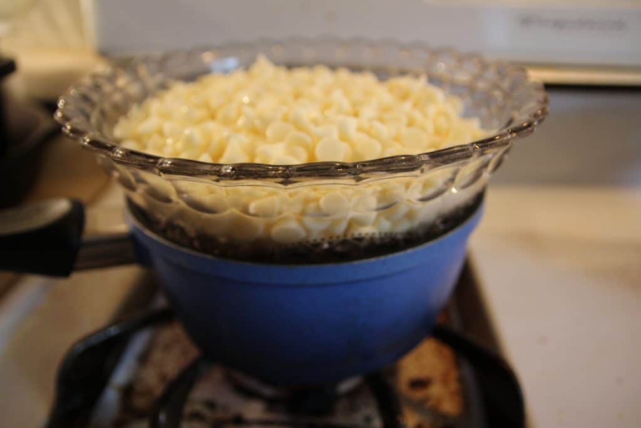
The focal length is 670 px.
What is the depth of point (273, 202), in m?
0.291
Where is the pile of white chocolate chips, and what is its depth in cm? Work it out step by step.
Pixel: (293, 138)
Opposite edges: (121, 143), (482, 136)
Apparent size = √((482 − 121)² + (143 − 136)²) = 361 px
Actual size ≈ 17.5 cm
Distance from the camera = focal length × actual size / apparent size = 670 × 17.5 / 361 = 32.5 cm
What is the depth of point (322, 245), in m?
0.310
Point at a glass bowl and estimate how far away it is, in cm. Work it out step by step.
Pixel: (301, 188)
Opposite edges: (71, 135), (532, 131)
Apparent size = √((532 − 71)² + (135 − 131)²) = 461 px
Actual size ≈ 21.5 cm
Distance from the camera = focal length × actual size / apparent size = 670 × 21.5 / 461 = 31.2 cm
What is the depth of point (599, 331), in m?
0.403
